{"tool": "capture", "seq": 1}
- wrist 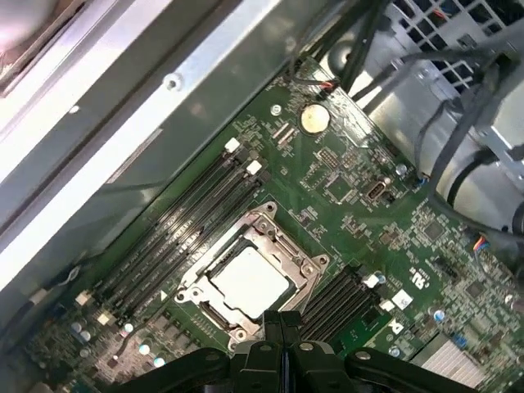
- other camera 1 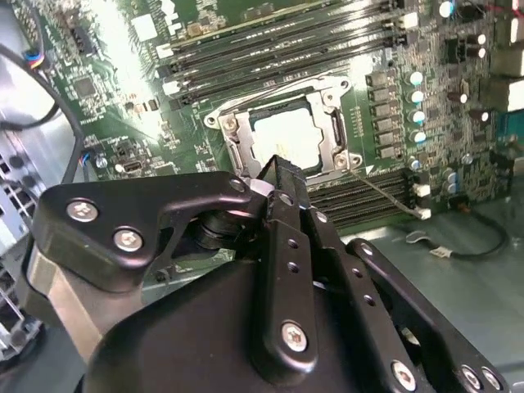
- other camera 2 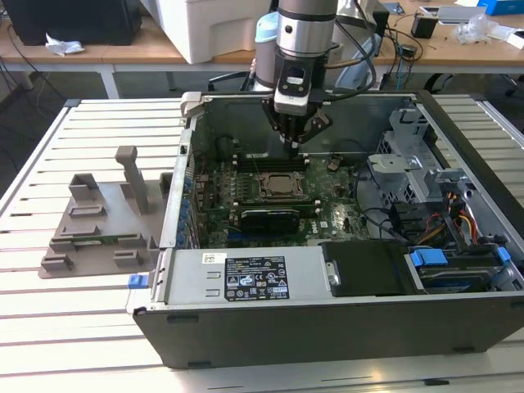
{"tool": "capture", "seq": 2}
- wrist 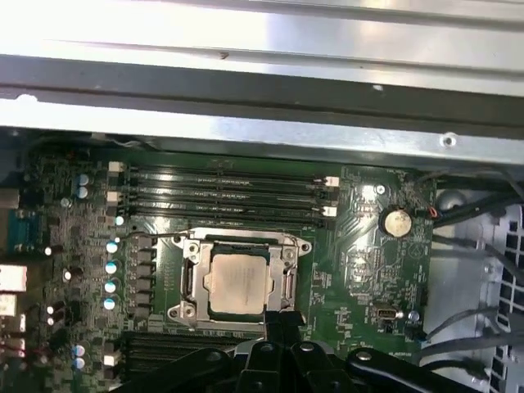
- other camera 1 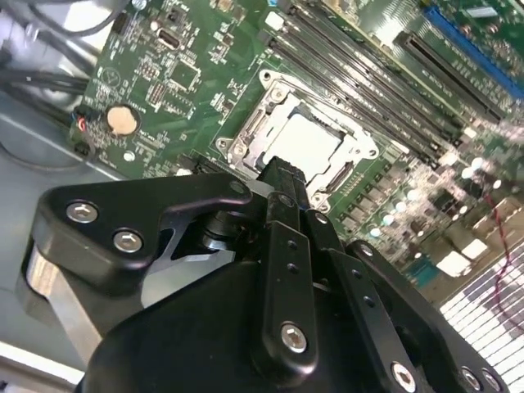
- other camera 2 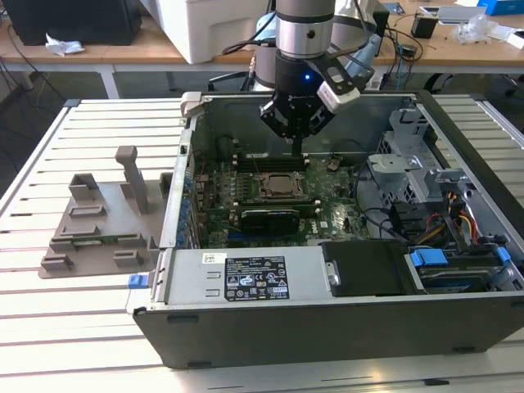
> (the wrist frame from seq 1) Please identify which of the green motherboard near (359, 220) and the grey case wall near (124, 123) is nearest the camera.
Between the green motherboard near (359, 220) and the grey case wall near (124, 123), the one closer to the camera is the grey case wall.
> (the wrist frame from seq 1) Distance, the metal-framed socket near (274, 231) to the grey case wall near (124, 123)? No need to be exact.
As the crow flies, the metal-framed socket near (274, 231) to the grey case wall near (124, 123) is 7 inches.
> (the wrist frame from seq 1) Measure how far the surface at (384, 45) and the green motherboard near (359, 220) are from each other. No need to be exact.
The distance of the surface at (384, 45) from the green motherboard near (359, 220) is about 5 inches.
